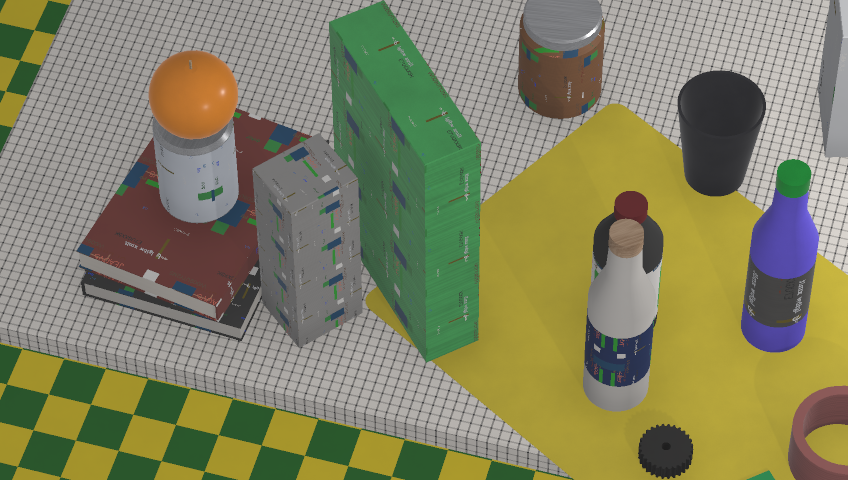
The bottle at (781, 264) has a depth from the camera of 2.93 metres.
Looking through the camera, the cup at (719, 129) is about 3.16 metres away.
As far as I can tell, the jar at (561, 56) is 3.13 metres from the camera.
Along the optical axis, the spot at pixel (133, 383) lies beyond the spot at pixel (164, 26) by 0.73 metres.
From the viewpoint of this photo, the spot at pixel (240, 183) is 3.10 metres away.
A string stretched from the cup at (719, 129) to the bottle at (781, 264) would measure 0.26 metres.
